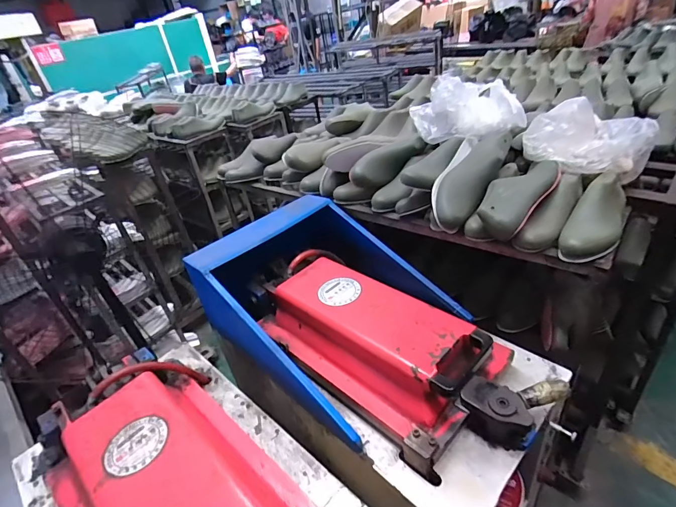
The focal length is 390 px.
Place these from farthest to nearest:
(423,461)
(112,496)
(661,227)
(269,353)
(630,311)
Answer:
(630,311) → (661,227) → (269,353) → (423,461) → (112,496)

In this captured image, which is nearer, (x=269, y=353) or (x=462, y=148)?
(x=269, y=353)

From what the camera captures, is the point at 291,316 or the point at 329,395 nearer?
the point at 329,395

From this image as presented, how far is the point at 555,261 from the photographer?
763 millimetres

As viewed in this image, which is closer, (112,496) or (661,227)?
(112,496)

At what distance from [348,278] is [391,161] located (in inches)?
13.74

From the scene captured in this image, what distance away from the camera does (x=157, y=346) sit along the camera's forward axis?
6.153 feet

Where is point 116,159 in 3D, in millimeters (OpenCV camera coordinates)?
(-1065, -451, 1854)

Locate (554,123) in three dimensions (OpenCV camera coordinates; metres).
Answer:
(0.472, -0.284, 0.838)

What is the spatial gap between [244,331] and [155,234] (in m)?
1.390

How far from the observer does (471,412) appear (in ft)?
2.217

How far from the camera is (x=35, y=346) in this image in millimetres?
1397

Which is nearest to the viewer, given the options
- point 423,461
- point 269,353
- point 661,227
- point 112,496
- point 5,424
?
point 112,496

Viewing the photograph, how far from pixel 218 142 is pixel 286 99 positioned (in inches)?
21.68

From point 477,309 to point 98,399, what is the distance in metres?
0.901

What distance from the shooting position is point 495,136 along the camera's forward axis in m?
0.897

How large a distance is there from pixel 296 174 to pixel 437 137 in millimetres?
439

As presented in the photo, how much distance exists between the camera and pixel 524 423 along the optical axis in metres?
0.622

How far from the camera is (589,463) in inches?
52.42

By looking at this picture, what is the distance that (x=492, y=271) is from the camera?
99.9cm

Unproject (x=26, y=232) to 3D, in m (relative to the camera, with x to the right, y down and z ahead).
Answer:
(-1.369, -0.092, 1.694)

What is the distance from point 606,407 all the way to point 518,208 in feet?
3.911

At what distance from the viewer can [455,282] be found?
3.553 feet
